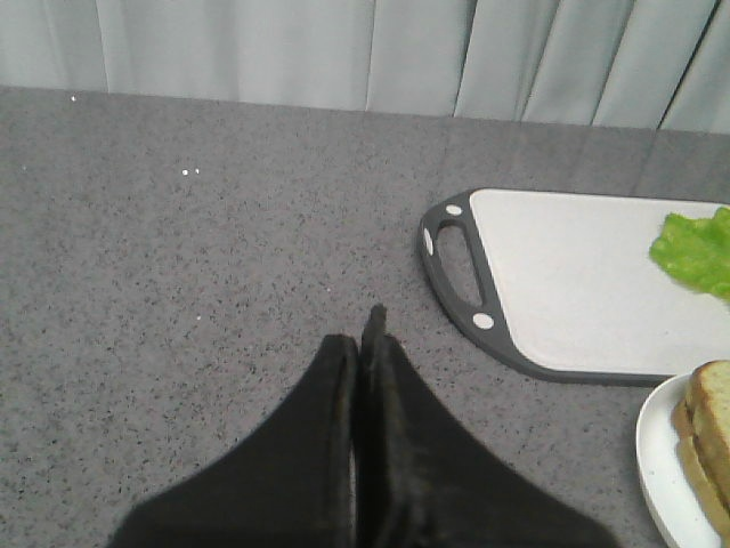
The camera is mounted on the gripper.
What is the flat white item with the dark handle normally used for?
Cutting food
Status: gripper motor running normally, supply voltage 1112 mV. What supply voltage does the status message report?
The reported supply voltage is 1112 mV.
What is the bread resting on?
A white plate
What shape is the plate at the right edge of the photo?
The plate looks round.
Distance of the board at (570, 281) relative to the bread at (710, 438)?
168mm.
